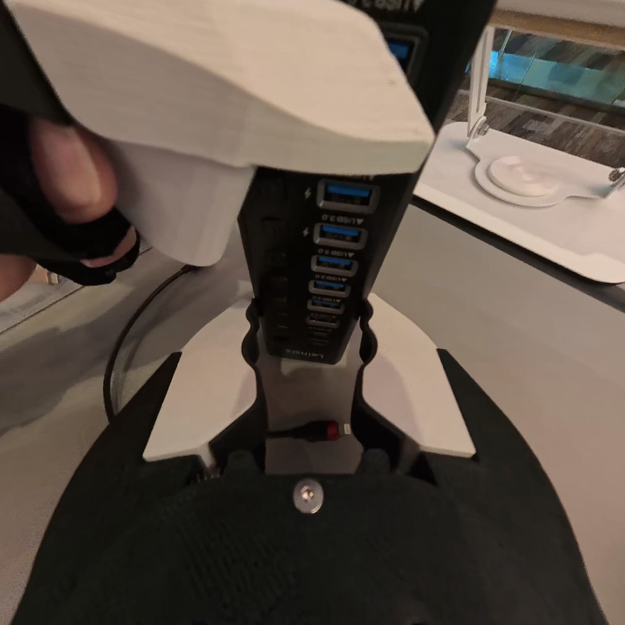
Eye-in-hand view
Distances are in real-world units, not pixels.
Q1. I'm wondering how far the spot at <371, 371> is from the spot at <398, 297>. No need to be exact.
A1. 13 cm

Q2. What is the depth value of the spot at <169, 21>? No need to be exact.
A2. 3 cm from the camera.

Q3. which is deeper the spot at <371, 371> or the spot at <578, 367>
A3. It's the spot at <578, 367>.

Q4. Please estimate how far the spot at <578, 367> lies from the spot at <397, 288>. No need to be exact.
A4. That's roughly 12 cm.

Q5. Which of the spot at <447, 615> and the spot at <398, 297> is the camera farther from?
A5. The spot at <398, 297> is more distant.

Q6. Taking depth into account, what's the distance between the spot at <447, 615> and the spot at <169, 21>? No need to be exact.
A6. Roughly 8 cm in a straight line.

